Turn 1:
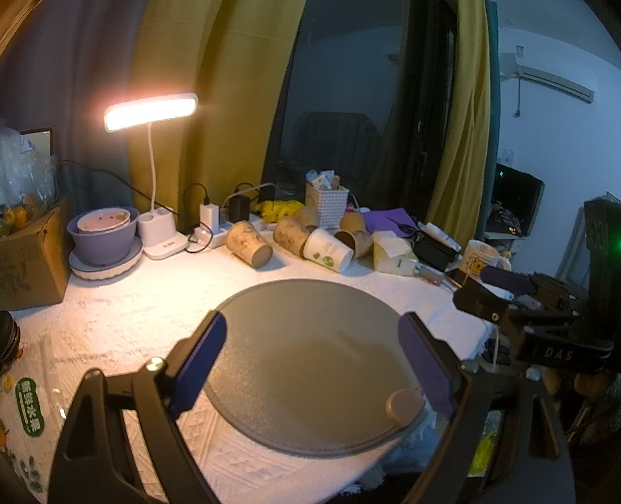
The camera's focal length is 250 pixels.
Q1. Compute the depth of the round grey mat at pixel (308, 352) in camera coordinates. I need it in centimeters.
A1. About 30.1cm

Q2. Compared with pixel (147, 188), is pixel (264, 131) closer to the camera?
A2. No

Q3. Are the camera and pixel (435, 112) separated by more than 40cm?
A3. Yes

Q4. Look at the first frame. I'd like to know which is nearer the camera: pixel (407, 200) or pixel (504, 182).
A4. Pixel (407, 200)

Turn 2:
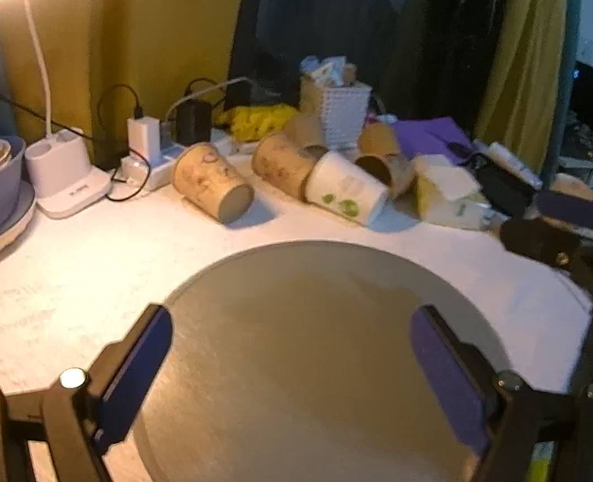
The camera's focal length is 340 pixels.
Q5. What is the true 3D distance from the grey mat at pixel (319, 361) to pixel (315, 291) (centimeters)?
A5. About 7.8cm

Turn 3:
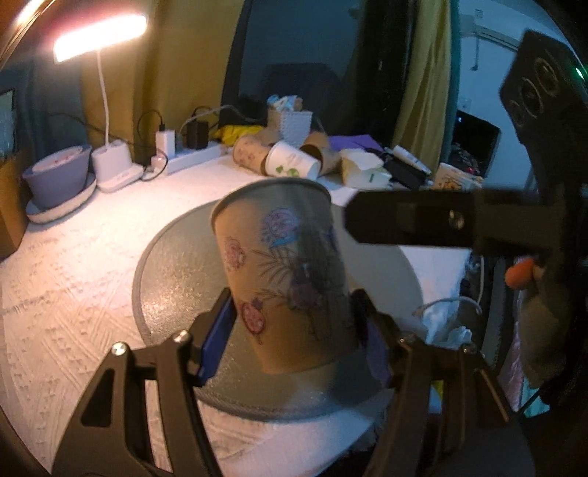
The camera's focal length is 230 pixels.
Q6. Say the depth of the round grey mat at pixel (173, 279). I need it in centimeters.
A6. About 19.3cm

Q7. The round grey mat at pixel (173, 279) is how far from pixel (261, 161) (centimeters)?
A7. About 28.3cm

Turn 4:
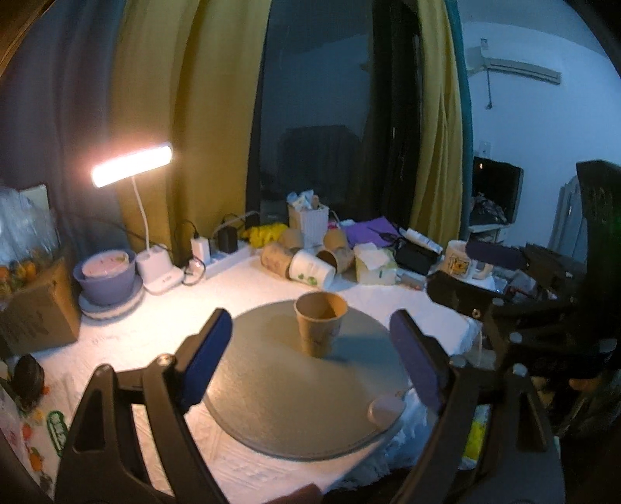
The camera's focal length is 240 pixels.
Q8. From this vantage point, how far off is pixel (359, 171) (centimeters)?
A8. About 122.4cm

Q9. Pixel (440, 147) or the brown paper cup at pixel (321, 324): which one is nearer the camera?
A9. The brown paper cup at pixel (321, 324)

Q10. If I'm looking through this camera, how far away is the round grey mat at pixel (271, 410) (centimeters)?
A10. About 24.6cm

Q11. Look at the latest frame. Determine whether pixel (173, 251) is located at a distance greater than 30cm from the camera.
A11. Yes

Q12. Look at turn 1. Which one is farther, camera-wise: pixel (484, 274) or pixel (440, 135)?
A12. Pixel (440, 135)

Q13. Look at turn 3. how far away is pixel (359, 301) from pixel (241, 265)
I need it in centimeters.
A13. About 5.7cm

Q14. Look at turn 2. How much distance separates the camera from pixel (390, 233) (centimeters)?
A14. About 40.5cm

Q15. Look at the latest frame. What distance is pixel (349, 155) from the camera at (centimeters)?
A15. About 110.2cm

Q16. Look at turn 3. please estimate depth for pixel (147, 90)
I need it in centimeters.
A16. About 33.4cm

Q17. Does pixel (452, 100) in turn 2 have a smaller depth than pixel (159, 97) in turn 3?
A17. No

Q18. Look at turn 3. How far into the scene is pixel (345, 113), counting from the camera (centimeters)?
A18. About 111.4cm

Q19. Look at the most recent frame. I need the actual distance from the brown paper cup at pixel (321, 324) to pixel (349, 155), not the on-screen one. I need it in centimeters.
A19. About 100.5cm

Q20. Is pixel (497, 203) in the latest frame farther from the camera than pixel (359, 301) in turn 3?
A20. Yes

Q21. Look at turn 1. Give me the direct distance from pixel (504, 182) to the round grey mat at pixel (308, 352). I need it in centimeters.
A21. About 201.2cm

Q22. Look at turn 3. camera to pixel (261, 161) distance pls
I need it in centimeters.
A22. About 40.2cm

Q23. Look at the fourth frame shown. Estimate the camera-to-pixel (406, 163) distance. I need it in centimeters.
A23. About 113.6cm

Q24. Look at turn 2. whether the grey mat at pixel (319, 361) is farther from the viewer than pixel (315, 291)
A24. No

